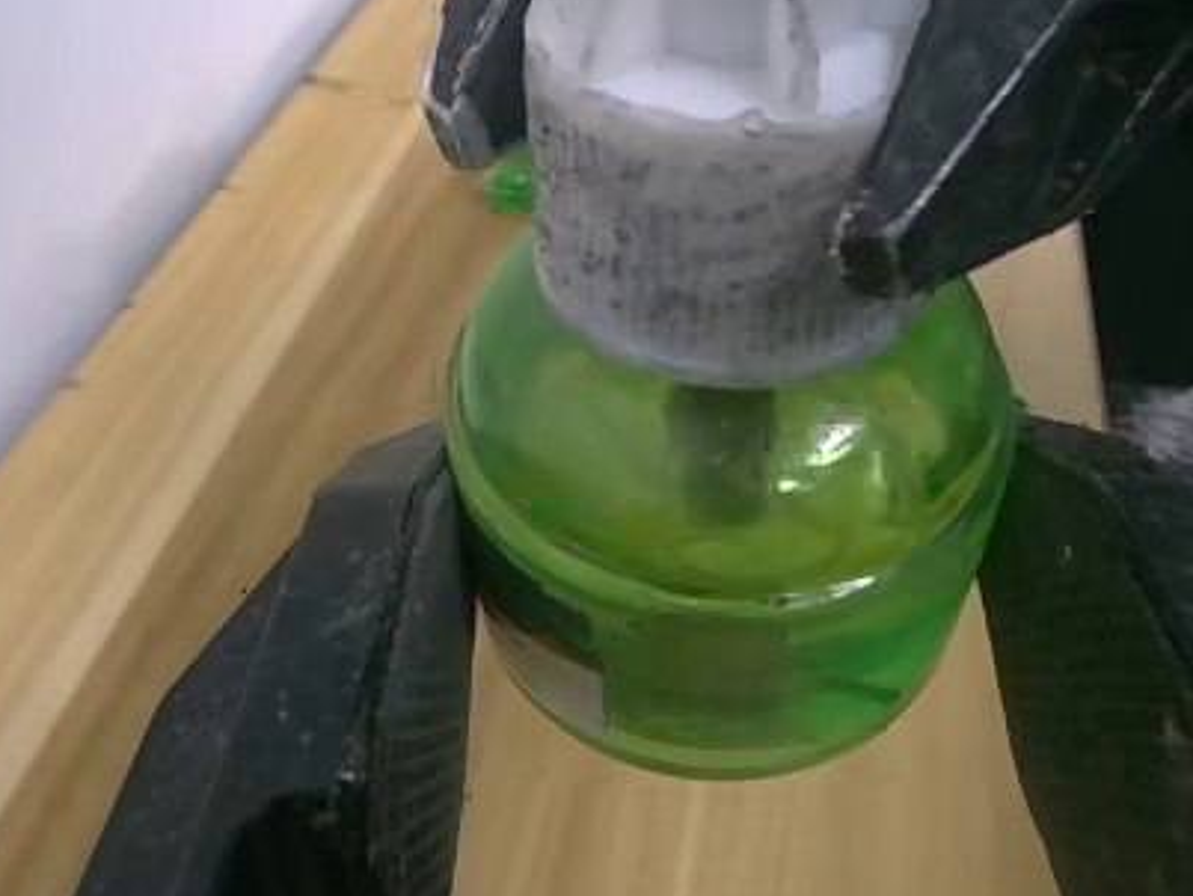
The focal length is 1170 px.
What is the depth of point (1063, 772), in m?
0.075
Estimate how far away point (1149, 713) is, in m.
0.064
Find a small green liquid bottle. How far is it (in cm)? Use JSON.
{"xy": [722, 577], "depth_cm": 7.1}
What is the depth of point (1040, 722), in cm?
8.0
